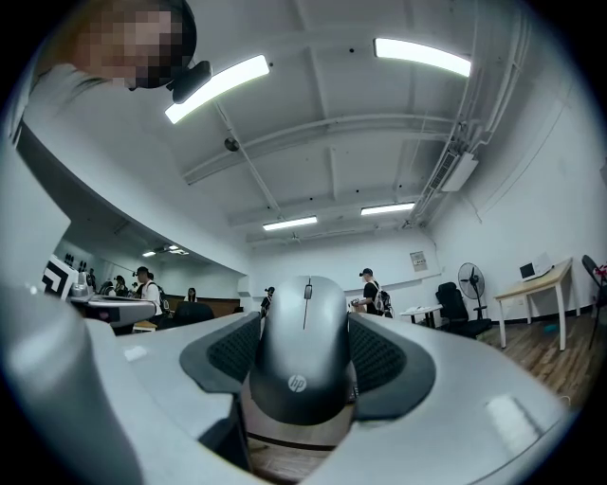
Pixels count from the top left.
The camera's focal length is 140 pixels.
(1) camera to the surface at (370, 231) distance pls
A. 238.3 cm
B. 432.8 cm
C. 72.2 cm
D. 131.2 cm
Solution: B. 432.8 cm
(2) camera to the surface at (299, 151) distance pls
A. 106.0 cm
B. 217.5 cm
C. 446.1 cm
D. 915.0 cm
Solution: B. 217.5 cm
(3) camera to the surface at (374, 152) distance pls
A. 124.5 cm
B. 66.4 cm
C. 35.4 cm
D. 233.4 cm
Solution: D. 233.4 cm
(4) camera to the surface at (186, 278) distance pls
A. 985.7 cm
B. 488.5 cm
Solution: B. 488.5 cm
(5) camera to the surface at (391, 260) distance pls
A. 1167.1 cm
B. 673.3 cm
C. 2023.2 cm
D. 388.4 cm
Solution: D. 388.4 cm
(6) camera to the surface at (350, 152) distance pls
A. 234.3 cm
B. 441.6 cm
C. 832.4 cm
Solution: A. 234.3 cm
